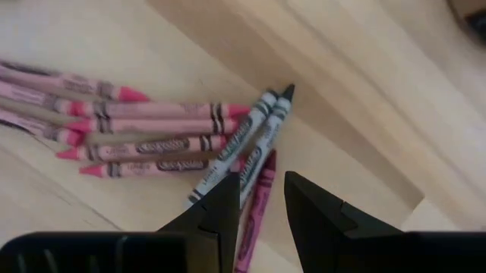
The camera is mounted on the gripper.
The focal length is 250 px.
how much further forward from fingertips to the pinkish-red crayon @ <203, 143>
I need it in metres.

0.033 m

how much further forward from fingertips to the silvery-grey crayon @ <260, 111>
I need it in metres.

0.036 m

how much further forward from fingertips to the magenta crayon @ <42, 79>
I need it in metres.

0.033 m

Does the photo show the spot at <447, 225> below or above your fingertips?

below

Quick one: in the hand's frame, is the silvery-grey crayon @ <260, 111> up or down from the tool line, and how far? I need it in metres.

0.022 m up

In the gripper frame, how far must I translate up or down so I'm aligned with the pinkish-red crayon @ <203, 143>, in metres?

0.004 m up

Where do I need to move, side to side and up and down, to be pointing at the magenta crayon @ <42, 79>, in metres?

0.114 m left / 0.040 m up

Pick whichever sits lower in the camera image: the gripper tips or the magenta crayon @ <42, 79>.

the gripper tips

